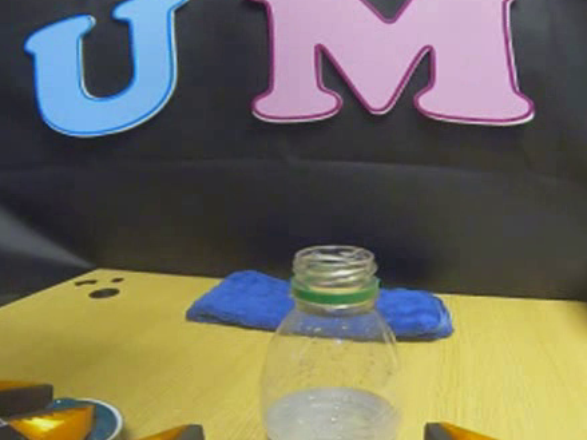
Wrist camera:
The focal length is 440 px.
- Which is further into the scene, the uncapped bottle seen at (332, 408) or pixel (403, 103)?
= pixel (403, 103)
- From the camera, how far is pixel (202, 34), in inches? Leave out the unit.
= 24.9
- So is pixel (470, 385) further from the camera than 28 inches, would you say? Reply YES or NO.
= NO.
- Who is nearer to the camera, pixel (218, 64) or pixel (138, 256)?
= pixel (218, 64)
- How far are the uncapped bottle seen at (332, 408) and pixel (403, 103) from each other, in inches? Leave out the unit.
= 20.6
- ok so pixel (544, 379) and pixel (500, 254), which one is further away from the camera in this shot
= pixel (500, 254)
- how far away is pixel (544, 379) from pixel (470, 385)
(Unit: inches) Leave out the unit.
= 3.4
